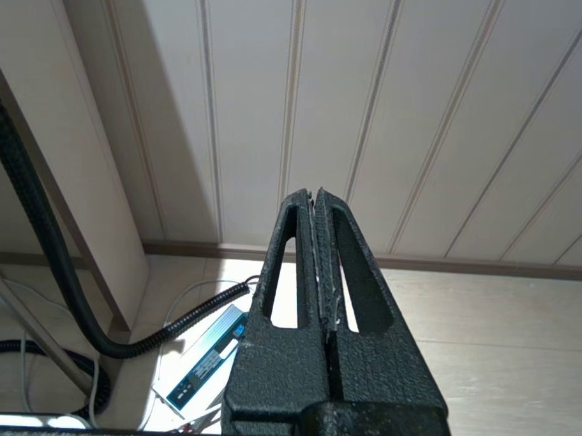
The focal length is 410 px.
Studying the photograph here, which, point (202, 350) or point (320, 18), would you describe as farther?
point (202, 350)

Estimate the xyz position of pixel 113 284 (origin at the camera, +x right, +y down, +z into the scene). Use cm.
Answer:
(-31.0, 11.6, 70.1)

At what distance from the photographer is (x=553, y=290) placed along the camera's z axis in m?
0.899

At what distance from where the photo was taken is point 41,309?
0.828 m

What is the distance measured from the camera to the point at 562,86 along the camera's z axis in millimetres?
570

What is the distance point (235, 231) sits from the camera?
2.868ft

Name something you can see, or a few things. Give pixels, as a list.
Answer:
- black corrugated cable [25,197]

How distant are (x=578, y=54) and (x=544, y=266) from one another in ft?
1.632

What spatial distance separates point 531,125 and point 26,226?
93.9cm

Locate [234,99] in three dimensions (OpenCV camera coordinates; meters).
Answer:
(-0.088, -0.183, 0.627)

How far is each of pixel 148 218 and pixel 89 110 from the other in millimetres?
319

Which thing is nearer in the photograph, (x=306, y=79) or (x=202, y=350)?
(x=306, y=79)

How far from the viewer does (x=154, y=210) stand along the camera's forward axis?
32.99 inches

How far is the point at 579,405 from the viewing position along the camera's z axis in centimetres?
76.2

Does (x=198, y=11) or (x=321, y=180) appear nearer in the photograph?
(x=198, y=11)

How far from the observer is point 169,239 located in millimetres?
915

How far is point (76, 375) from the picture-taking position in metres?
0.644

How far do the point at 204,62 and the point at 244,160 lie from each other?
0.187 meters
